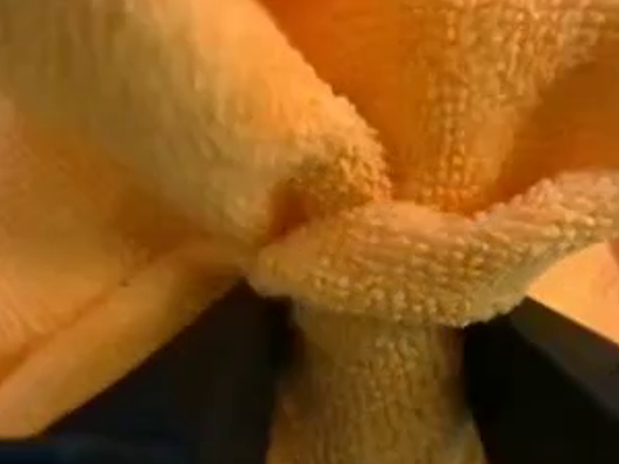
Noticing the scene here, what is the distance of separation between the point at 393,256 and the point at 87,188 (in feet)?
0.146

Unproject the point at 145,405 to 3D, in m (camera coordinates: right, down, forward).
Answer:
(-0.016, 0.016, 0.065)

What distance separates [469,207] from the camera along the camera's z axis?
8.5cm

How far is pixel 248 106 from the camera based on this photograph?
7.9cm

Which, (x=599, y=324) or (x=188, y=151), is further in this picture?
(x=599, y=324)

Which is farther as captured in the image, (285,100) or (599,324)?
(599,324)

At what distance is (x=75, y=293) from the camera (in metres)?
0.093

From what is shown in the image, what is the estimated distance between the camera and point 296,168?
82mm

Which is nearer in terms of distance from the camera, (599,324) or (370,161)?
(370,161)

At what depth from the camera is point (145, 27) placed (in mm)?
77

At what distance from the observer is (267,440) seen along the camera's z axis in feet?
0.303

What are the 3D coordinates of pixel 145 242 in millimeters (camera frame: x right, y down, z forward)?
(-23, 1, 94)

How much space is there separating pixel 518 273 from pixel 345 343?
23 mm

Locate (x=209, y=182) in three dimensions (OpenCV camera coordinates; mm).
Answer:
(-12, -6, 83)

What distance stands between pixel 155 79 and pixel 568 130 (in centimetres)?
5.1

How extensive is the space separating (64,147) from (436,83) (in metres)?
0.051

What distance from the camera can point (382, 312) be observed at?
0.080 metres

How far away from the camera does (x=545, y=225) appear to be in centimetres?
7.7

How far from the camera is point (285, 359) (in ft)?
0.300

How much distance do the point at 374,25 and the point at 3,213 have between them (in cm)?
5.8

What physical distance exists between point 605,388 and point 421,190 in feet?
0.101
